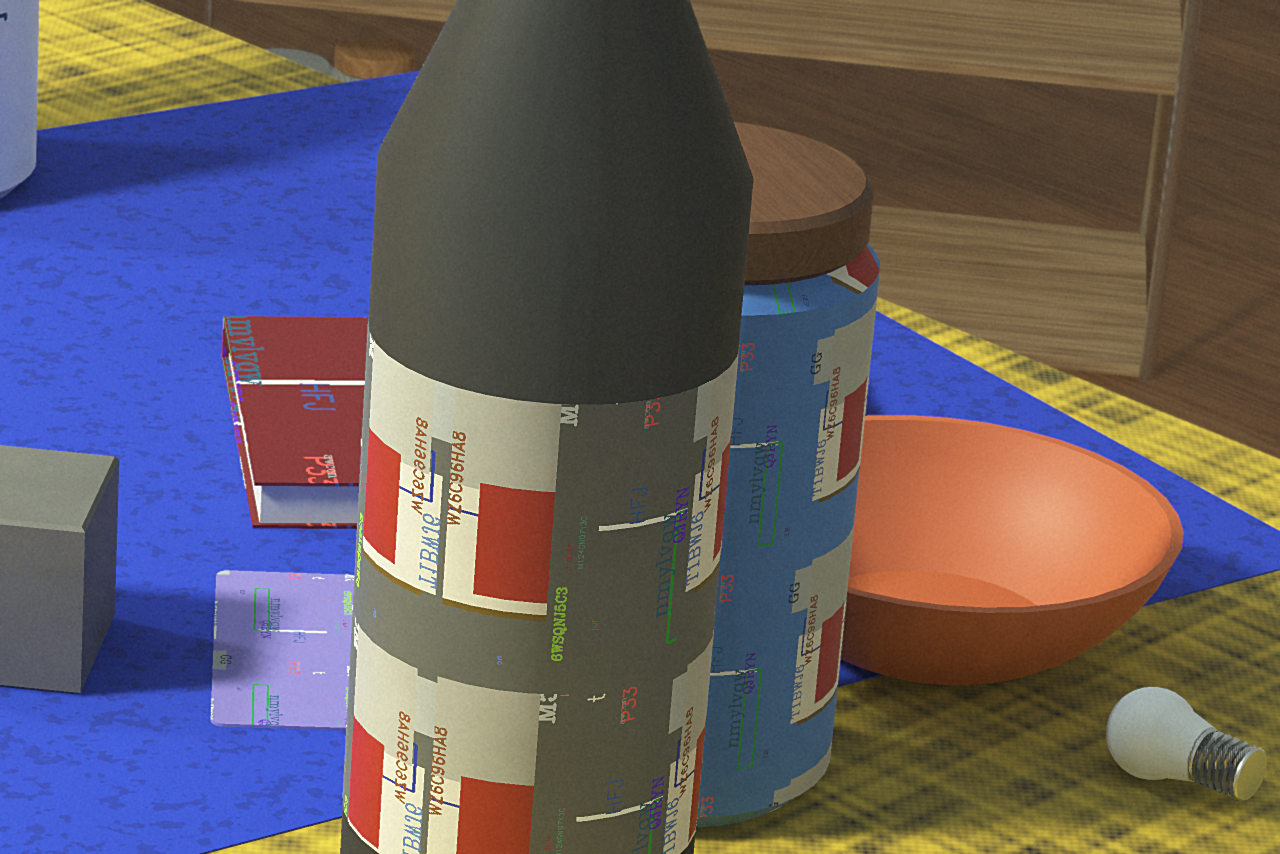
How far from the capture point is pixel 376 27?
368.1cm

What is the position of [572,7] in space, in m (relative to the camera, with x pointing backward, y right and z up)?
(-0.863, -0.013, 0.081)

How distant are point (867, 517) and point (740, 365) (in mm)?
195

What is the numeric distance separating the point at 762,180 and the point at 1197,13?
6.650 ft

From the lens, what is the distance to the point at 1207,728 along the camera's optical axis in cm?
106.3

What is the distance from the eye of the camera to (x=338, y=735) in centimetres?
106.5

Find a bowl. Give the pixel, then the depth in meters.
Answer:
[994,550], 1.168 meters

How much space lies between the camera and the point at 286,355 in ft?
4.086

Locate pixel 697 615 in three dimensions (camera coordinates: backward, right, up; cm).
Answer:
(-91.7, 1.2, -3.9)

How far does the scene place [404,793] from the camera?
3.020 ft

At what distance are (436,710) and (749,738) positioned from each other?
133mm

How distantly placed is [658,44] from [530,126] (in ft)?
0.099

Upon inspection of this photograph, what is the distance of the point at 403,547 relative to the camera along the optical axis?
0.902 m

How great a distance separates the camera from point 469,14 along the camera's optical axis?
2.869 ft

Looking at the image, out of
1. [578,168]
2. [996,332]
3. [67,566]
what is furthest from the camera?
[996,332]

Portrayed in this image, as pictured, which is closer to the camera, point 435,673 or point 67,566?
point 435,673

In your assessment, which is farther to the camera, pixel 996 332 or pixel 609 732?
pixel 996 332

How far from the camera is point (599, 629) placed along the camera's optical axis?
2.948 ft
